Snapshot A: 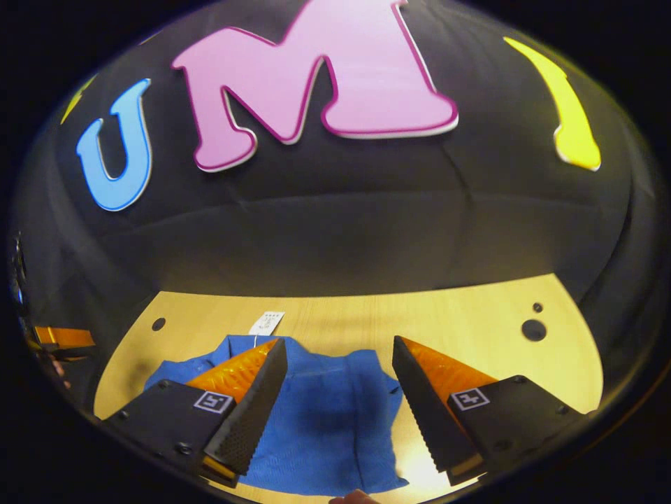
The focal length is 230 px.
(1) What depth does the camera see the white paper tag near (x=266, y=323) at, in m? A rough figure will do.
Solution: 0.38 m
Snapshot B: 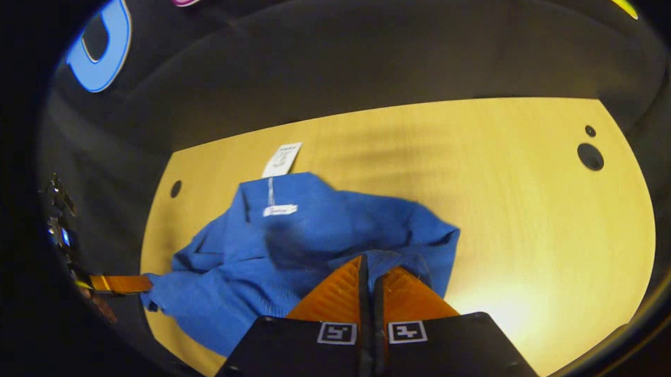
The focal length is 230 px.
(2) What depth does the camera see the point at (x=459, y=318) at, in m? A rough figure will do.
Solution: 0.06 m
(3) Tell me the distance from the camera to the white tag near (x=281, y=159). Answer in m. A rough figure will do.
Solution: 0.35 m
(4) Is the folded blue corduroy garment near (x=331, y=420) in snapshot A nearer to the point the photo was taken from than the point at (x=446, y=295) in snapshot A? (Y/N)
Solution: Y
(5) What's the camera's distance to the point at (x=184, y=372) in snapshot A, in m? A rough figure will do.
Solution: 0.28 m
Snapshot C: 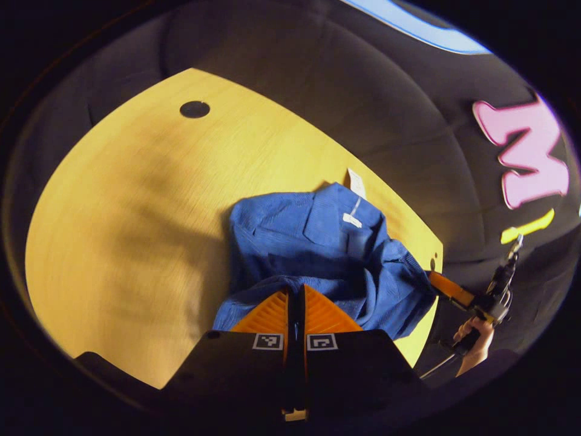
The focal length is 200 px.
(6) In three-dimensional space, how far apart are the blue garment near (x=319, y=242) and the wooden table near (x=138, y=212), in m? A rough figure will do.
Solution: 0.29 m
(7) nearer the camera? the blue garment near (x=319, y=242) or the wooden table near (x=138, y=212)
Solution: The wooden table
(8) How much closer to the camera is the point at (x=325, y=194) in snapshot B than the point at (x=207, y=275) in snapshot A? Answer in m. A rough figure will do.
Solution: 0.13 m
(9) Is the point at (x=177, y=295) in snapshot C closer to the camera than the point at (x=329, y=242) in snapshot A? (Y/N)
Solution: Y
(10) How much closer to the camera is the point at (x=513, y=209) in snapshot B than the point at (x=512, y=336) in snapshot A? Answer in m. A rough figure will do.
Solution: 0.06 m
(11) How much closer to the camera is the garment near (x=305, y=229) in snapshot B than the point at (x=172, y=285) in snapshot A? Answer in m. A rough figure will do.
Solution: 0.22 m
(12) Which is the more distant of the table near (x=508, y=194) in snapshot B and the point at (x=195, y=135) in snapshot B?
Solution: The point at (x=195, y=135) in snapshot B
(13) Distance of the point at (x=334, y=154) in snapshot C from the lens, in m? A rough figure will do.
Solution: 0.42 m
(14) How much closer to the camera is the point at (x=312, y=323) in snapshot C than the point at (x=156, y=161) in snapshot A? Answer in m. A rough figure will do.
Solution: 0.14 m
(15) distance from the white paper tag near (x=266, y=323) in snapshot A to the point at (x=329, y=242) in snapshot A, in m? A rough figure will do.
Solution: 0.21 m
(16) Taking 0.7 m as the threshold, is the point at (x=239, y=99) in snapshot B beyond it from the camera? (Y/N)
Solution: N
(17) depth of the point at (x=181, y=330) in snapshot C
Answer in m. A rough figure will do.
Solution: 0.18 m
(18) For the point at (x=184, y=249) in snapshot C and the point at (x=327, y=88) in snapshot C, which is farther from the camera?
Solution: The point at (x=327, y=88) in snapshot C
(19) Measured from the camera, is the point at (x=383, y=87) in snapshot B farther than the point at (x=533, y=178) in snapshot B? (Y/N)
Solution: Y
